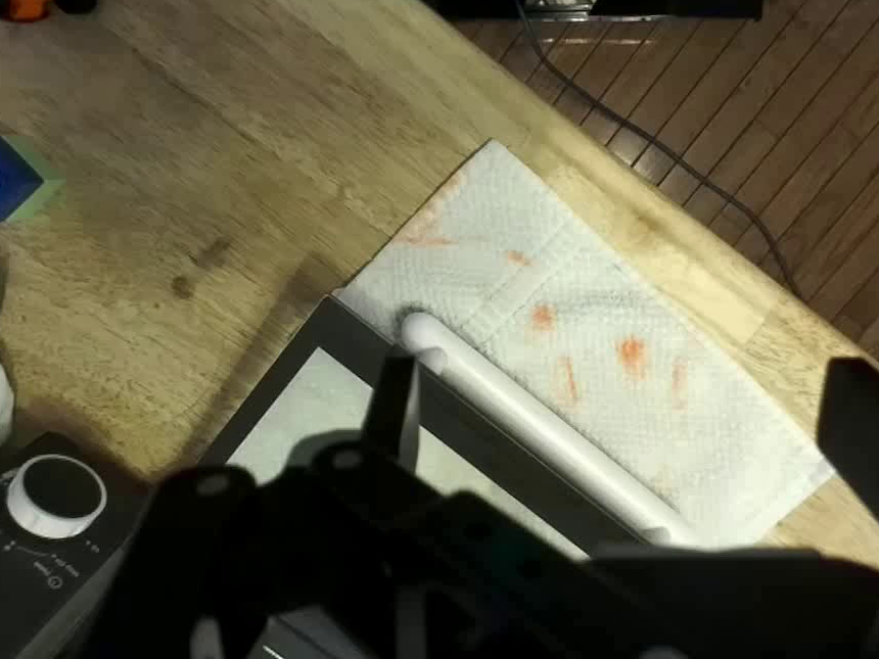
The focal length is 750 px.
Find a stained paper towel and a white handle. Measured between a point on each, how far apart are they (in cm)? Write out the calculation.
Stained paper towel: pixel (598, 332), depth ≈ 41.6 cm
White handle: pixel (538, 423), depth ≈ 39.6 cm
Difference across the image ≈ 5.9 cm
Depth difference = 41.6 - 39.6 = 2.0 cm
Distance = sqrt(difference across the image^2 + depth difference^2) = sqrt(5.9^2 + 2.0^2) = 6.2 cm
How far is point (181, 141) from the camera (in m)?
0.411
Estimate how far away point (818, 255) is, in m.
1.205
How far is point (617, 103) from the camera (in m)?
1.174
